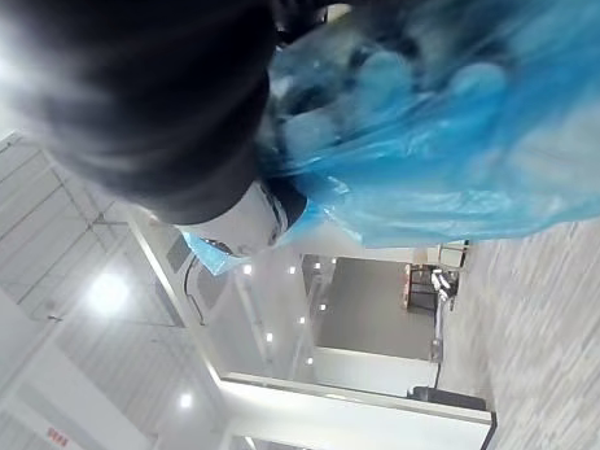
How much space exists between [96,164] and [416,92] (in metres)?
0.060

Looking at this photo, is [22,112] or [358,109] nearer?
[22,112]

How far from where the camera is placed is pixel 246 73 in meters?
0.063

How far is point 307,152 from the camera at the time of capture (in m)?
0.091

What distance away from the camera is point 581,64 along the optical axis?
0.085 m

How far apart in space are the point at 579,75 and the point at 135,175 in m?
0.096

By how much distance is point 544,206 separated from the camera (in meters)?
0.111

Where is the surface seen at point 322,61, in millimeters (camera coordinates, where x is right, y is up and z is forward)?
(5, 37, 90)

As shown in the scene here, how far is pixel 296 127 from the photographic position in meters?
0.093

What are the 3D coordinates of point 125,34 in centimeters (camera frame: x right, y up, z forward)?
(-2.1, 2.3, 4.7)

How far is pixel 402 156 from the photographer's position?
8.7cm

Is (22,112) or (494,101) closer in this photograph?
(22,112)

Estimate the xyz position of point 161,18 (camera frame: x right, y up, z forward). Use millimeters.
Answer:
(-17, 25, 47)

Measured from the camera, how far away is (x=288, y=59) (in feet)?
0.320

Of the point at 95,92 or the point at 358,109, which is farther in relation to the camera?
the point at 358,109

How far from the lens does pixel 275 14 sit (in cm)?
6.8

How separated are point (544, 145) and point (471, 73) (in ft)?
0.146

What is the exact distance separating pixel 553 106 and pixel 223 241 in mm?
85

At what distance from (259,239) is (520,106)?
0.224 feet

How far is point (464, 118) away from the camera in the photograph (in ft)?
0.278

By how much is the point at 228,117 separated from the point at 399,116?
0.036 metres
